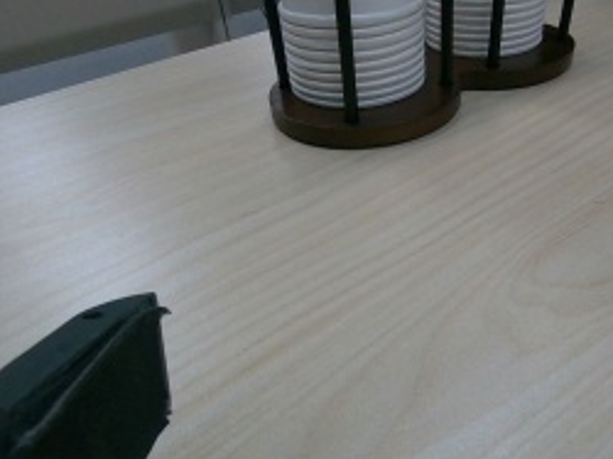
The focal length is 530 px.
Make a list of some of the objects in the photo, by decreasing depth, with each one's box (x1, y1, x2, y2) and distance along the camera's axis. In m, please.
- white cup: [427, 25, 544, 44], 0.321 m
- white cup: [427, 29, 542, 56], 0.319 m
- white cup: [427, 22, 544, 39], 0.309 m
- white cup: [292, 64, 424, 96], 0.272 m
- white cup: [287, 37, 424, 79], 0.272 m
- white cup: [292, 71, 424, 108], 0.270 m
- white cup: [289, 61, 419, 88], 0.260 m
- white cup: [280, 0, 424, 39], 0.260 m
- white cup: [284, 29, 424, 69], 0.254 m
- white cup: [282, 22, 422, 52], 0.252 m

